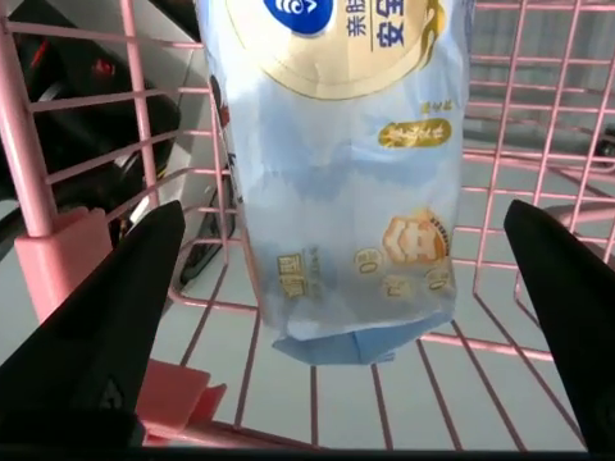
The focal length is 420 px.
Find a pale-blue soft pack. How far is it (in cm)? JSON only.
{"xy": [338, 71], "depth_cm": 10.9}
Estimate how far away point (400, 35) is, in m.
0.107
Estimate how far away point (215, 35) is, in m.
0.106
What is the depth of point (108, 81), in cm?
60.0
